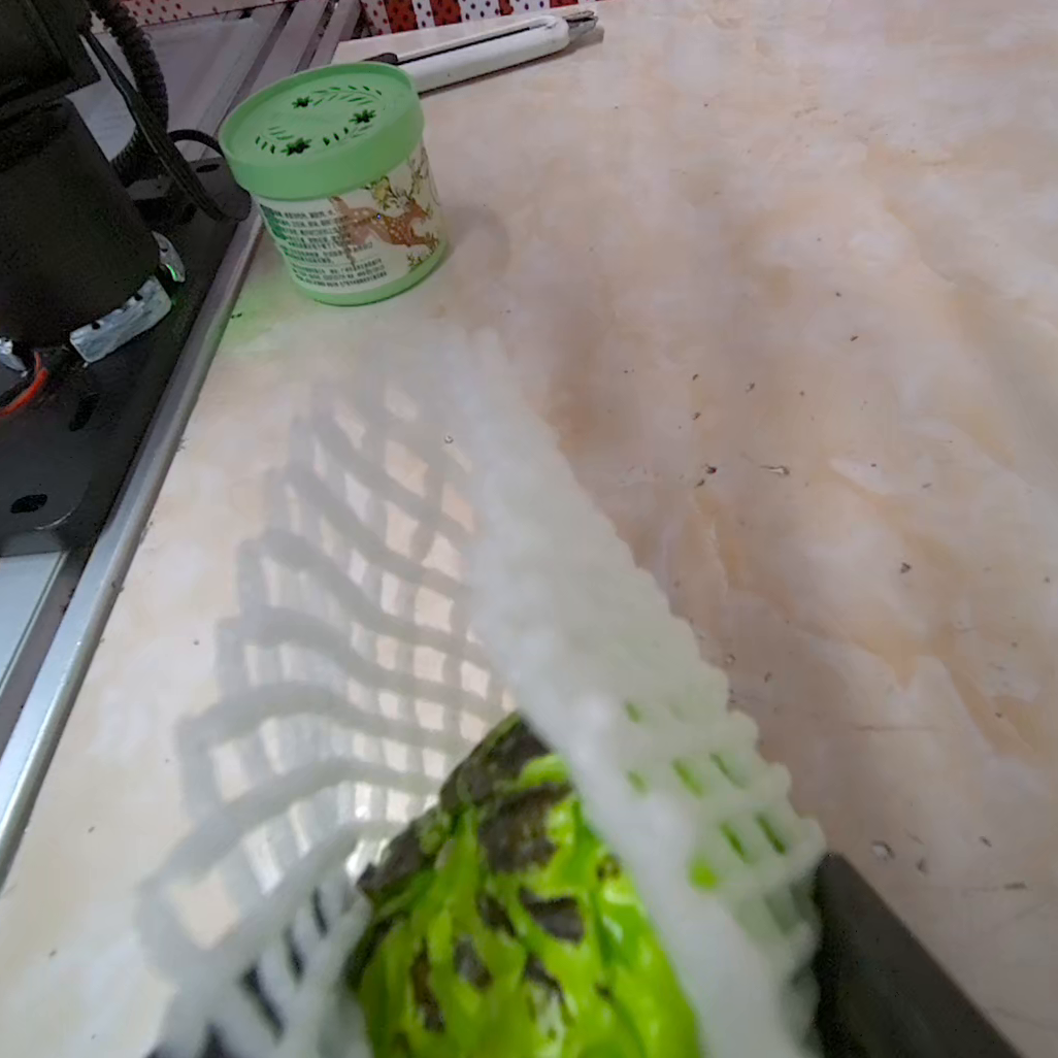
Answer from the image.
real length of the green lidded jar at x=334, y=197? Measure in centimeters.
about 8.4 cm
Measured side to side, is the green lidded jar at x=334, y=197 larger than 4 cm?
yes
